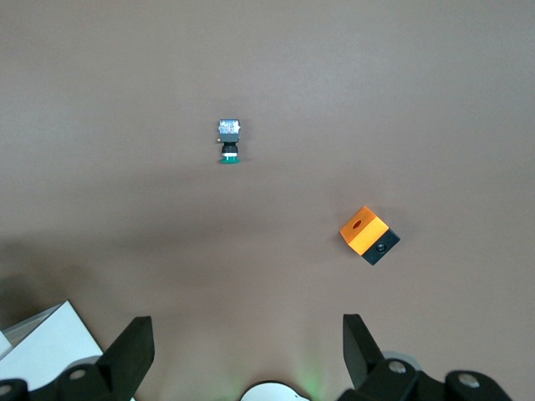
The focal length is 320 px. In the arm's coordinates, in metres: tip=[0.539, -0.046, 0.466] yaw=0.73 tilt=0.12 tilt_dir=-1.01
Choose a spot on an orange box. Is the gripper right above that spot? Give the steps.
Orange box: pixel (369, 235)
Going straight down, the gripper lands at: (266, 176)
Offset right in the image ≈ 0.182 m
Offset up in the image ≈ -0.095 m
Image right, in the arm's axes = (cos(yaw), sin(yaw)) = (cos(0.73), sin(0.73)) = (0.745, 0.667)
Image up, in the arm's axes = (-sin(yaw), cos(yaw)) = (-0.667, 0.745)
Move = offset right × image right + offset up × image up = 0.182 × (0.745, 0.667) + (-0.095) × (-0.667, 0.745) = (0.199, 0.051) m
New position = tip + move = (0.539, -0.046) + (0.199, 0.051) = (0.738, 0.005) m
Length of the move = √(0.199² + 0.051²) = 0.205 m
Lined up (within 0.02 m)? 0.205 ≥ 0.02, so no
